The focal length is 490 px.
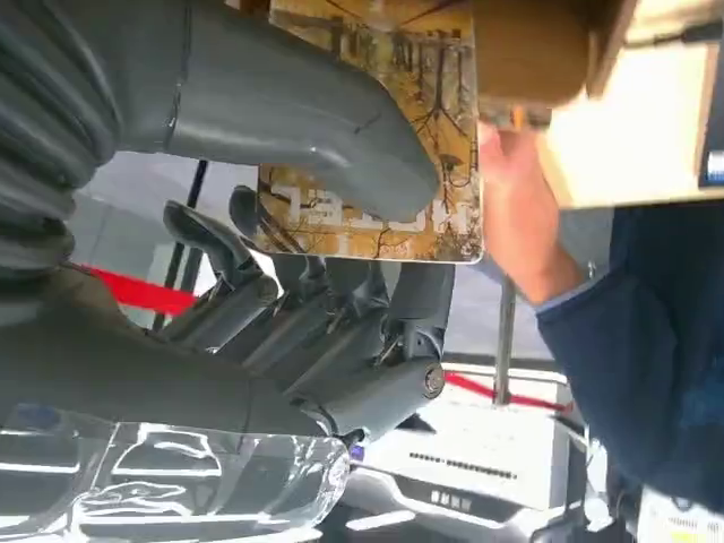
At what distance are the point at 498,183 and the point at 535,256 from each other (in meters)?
0.11

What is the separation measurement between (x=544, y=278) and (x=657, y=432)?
17.8cm

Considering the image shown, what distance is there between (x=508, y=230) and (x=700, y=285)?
0.23m

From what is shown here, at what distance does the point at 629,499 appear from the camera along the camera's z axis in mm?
1709

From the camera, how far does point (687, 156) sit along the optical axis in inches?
13.75

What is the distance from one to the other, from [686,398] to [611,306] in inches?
4.35

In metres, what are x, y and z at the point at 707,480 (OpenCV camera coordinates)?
(0.321, 0.195, 0.422)

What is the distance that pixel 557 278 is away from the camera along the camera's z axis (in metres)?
0.44

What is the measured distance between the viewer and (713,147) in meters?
0.32

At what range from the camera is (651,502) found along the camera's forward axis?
1.59 m

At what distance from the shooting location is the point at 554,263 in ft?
1.44

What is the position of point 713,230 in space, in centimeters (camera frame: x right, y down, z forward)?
(37.0, -4.4, 47.9)

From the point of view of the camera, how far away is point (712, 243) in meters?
0.47

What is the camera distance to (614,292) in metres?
0.44

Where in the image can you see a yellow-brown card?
[455, 125]
